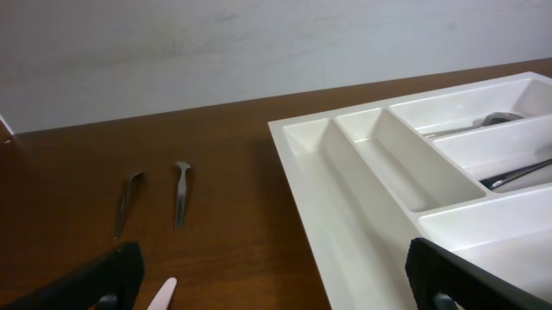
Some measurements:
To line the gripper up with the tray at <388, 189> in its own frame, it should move 108 mm right and 76 mm down.
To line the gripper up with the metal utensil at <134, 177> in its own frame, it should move 213 mm left and 141 mm down.
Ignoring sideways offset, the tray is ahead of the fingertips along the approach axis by 159 mm.
